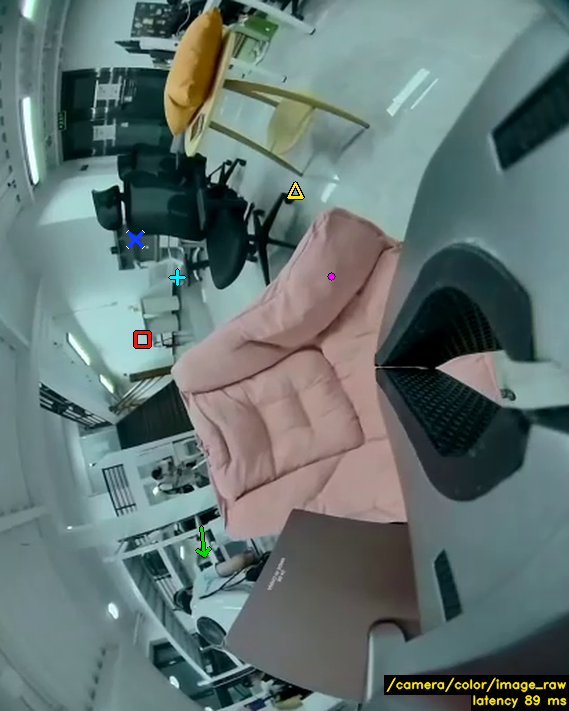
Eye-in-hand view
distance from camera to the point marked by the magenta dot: 0.42 meters
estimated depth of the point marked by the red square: 4.23 meters
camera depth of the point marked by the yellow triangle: 1.18 meters
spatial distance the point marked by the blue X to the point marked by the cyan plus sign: 0.88 meters
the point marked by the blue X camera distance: 2.47 meters
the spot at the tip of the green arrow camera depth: 1.46 meters
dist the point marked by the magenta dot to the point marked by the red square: 5.09 meters
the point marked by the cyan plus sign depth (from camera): 2.88 meters
